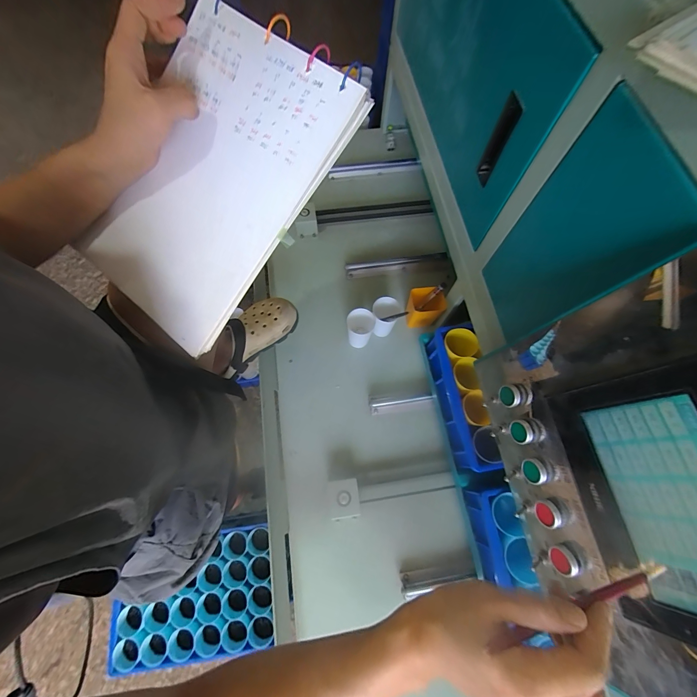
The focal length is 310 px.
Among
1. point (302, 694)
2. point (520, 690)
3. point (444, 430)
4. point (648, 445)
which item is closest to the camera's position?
point (520, 690)

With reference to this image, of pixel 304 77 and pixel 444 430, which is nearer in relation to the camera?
pixel 304 77

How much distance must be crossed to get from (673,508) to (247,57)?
527 millimetres

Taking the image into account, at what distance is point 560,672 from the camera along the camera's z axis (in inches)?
7.10

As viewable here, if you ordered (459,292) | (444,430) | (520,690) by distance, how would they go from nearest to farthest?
(520,690) < (459,292) < (444,430)

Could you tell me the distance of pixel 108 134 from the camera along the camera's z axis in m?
0.267

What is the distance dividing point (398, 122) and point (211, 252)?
0.920 meters

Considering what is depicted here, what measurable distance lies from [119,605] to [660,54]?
123.4cm

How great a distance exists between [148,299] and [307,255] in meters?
0.555

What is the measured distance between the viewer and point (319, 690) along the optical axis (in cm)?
22.4

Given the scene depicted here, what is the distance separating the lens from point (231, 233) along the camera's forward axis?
11.91 inches

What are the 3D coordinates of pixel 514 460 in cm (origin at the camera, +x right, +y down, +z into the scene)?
(20.9, 14.2, 38.6)

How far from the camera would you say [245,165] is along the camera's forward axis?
297 mm

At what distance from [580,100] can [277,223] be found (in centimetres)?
33.6

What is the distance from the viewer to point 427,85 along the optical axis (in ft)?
2.081

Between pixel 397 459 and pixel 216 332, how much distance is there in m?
0.495

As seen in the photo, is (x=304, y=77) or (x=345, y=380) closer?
(x=304, y=77)

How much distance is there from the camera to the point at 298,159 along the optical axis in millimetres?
281

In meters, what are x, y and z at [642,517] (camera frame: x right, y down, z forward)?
(0.245, 0.141, 0.256)

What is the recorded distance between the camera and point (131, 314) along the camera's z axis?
1.273ft

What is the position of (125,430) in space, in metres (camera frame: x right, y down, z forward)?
(-0.169, 0.062, 0.232)

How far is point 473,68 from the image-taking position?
1.523ft
